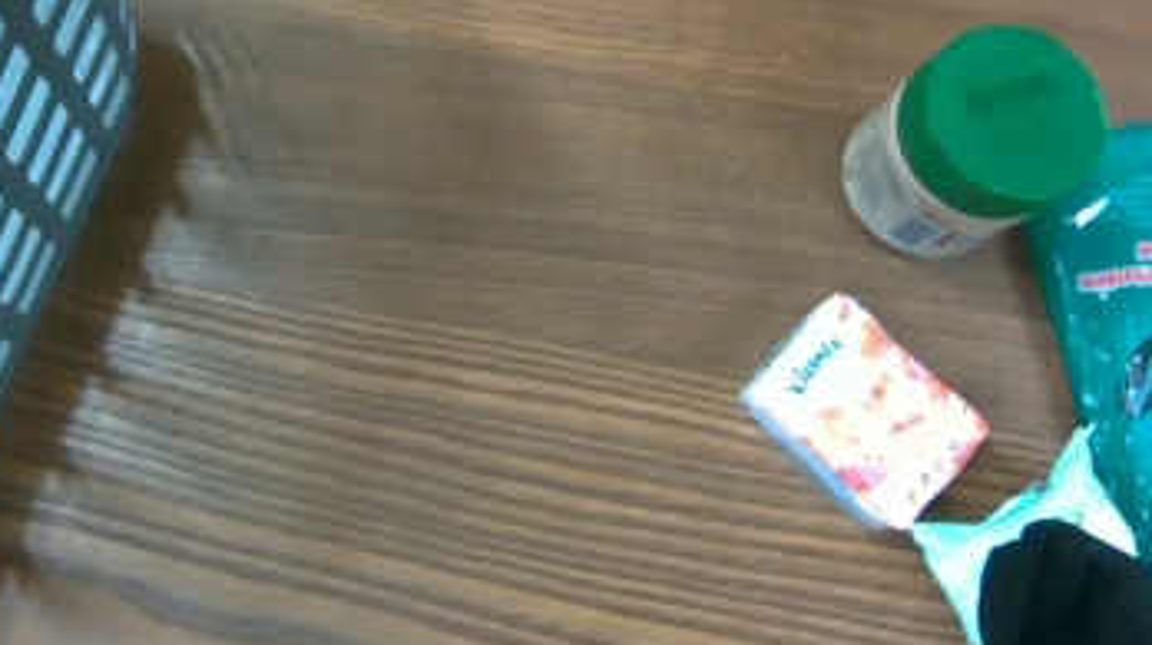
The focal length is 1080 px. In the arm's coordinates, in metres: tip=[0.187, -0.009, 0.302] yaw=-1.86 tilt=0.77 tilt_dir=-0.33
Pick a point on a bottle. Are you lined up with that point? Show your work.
Bottle: pixel (978, 143)
Where the gripper would land if lowered straight down: (453, 554)
Offset right in the image ≈ 0.177 m
Offset up in the image ≈ 0.135 m
Image right, in the arm's axes = (cos(yaw), sin(yaw)) = (cos(-1.86), sin(-1.86)) = (-0.285, -0.958)
Image up, in the arm's axes = (-sin(yaw), cos(yaw)) = (0.958, -0.285)
Move = offset right × image right + offset up × image up = 0.177 × (-0.285, -0.958) + 0.135 × (0.958, -0.285) = (0.079, -0.208) m
New position = tip + move = (0.187, -0.009) + (0.079, -0.208) = (0.266, -0.217) m
Distance to move = √(0.079² + (-0.208)²) = 0.222 m
Lined up (within 0.02 m)? 0.222 ≥ 0.02, so no
